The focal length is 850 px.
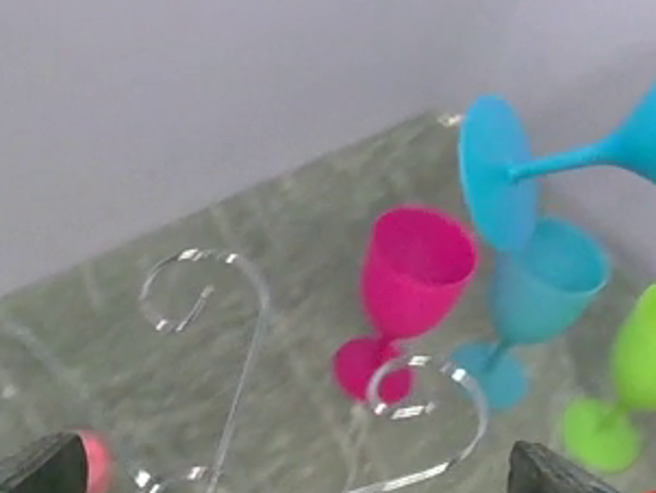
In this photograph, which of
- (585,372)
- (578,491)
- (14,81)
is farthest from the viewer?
(585,372)

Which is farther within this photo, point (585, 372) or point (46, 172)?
point (585, 372)

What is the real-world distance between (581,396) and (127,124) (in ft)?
1.563

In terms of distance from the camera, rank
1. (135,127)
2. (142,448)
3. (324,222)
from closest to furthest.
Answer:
(142,448) → (135,127) → (324,222)

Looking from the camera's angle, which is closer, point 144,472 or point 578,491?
point 578,491

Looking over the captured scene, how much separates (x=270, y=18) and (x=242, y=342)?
0.282 metres

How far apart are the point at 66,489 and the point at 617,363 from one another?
61.1cm

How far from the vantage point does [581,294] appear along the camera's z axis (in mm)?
643

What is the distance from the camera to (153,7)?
2.165ft

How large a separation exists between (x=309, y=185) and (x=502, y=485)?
380 mm

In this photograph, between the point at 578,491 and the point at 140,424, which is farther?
the point at 140,424

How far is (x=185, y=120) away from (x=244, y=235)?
13.8cm

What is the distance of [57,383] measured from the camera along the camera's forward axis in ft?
2.276

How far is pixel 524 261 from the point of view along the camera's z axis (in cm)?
72.1

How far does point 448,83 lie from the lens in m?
1.029

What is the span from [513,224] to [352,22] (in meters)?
0.478

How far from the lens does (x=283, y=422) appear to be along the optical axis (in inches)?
27.91

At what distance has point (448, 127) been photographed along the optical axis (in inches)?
41.00

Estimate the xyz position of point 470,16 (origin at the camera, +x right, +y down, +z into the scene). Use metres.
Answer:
(0.153, -0.246, 0.958)

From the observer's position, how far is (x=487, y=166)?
0.390 meters

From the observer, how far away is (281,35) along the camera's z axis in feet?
2.559

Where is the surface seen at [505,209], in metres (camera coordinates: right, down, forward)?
(0.081, -0.016, 0.400)

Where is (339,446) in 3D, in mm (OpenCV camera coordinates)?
(10, 168, 704)
